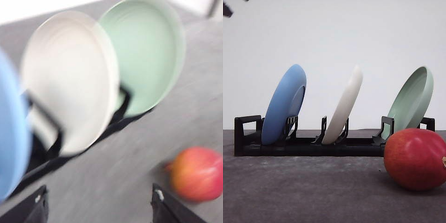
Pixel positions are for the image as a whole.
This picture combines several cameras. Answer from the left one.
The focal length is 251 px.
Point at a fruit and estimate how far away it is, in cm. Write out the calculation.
Position in the image: (198, 173)
Endpoints: (192, 146), (206, 200)
Apparent size = sqrt((206 - 192)^2 + (200 - 146)^2) = 56 px
Physical size: about 8.0 cm
Distance = focal length * physical size / apparent size = 251 * 8.0 / 56 = 35.9 cm
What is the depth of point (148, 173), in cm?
42.3
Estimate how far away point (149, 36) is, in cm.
45.2
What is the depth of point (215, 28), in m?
0.84
